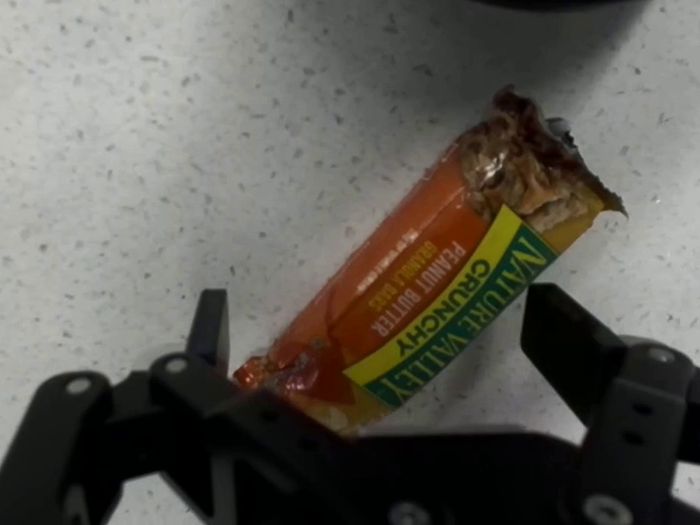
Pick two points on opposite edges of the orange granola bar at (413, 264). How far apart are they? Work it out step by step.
Actual size ~ 4.3 cm
Opposite edges: (375, 229), (482, 329)
Size in pixels = sqrt((482 - 375)**2 + (329 - 229)**2) = 146 px
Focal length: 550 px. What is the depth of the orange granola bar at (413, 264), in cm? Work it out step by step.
Distance from the camera = focal length * actual size / size in pixels = 550 * 4.3 / 146 = 16.2 cm
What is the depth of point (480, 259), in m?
0.158
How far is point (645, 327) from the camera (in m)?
0.201
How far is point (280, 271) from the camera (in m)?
0.179
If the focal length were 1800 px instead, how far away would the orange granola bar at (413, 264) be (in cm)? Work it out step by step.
Distance from the camera = focal length * actual size / size in pixels = 1800 * 4.3 / 146 = 53.0 cm
